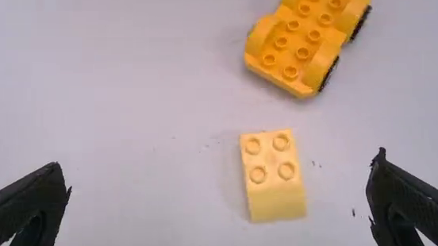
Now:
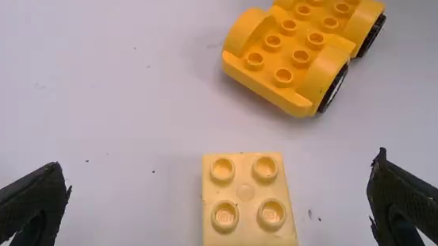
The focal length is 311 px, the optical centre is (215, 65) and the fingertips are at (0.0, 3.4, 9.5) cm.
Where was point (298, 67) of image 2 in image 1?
[301, 61]
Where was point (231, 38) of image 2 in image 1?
[250, 45]
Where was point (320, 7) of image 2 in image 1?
[318, 3]
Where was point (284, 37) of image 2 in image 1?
[290, 36]
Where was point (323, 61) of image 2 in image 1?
[320, 57]
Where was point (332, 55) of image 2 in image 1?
[326, 52]
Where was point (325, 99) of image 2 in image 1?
[323, 83]
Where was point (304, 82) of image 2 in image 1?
[306, 76]
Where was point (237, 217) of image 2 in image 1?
[266, 174]
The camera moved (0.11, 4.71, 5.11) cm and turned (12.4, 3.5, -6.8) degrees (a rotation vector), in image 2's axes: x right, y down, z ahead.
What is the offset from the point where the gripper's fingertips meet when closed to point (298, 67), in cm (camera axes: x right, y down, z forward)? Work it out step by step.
Same point in image 1: (301, 61)
Lens distortion: small
Corrected for the turn = (301, 61) rotated by (-12.4, -3.5, 6.8) degrees = (278, 138)
Disparity in y = 138 - 67 = 71 px
Pixels from centre = 138 - 65 = 73 px
Depth = (focal length × move down - pixels from centre × move ahead) / disparity = (311 × 4.71 - 73 × 5.11) / 71 = (1464.81 - 373.03) / 71 = 1091.78 / 71 = 15.4 cm
Right of the camera = (x - centre x) × depth / focal length = (298 - 215) × 15.4 / 311 = 4.1 cm
Down from the camera = (y - centre y) × depth / focal length = (67 - 65) × 15.4 / 311 = 0.1 cm
From the fingertips = (right, down, depth) - fingertips = (4.1, 0.1, 15.4) - (0.0, 3.4, 9.5) = (4.1, -3.3, 5.9) cm
If I closed now, would that point be between the fingertips? no
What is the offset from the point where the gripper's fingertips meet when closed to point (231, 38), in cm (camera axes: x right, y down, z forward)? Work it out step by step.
Same point in image 1: (250, 45)
Lens distortion: small
Corrected for the turn = (250, 45) rotated by (-12.4, -3.5, 6.8) degrees = (229, 116)
Disparity in y = 116 - 38 = 78 px
Pixels from centre = 116 - 65 = 51 px
Depth = (focal length × move down - pixels from centre × move ahead) / disparity = (311 × 4.71 - 51 × 5.11) / 78 = (1464.81 - 260.61) / 78 = 1204.2 / 78 = 15.4 cm
Right of the camera = (x - centre x) × depth / focal length = (231 - 215) × 15.4 / 311 = 0.8 cm
Down from the camera = (y - centre y) × depth / focal length = (38 - 65) × 15.4 / 311 = -1.3 cm
From the fingertips = (right, down, depth) - fingertips = (0.8, -1.3, 15.4) - (0.0, 3.4, 9.5) = (0.8, -4.7, 5.9) cm
If I closed now, would that point be between the fingertips? no
